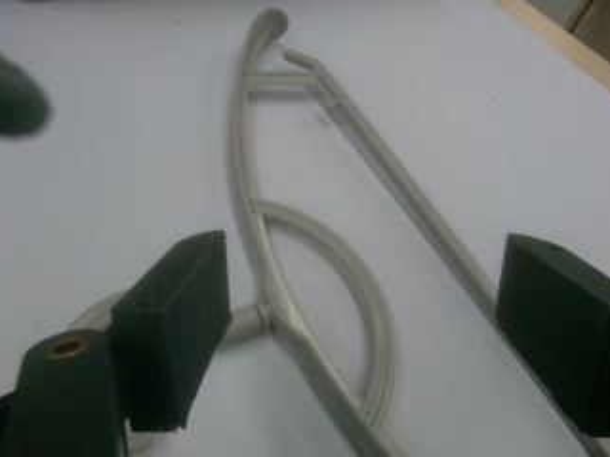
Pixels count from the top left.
> which is nearer, the point at <427, 296> or the point at <107, 37>
the point at <427, 296>
> which is nearer, the point at <71, 195> or the point at <275, 39>
the point at <71, 195>
> which is nearer, the point at <191, 296> or the point at <349, 107>
the point at <191, 296>
> If I drew a straight line from the point at <349, 107> to the point at <71, 195>, how long would it be (millimetres)?
173 millimetres
> Estimate depth: the point at <10, 237>. [millimetres]
195 millimetres
> How far is the point at <10, 237> located from the point at <275, 39> (millimetres)?
228 millimetres
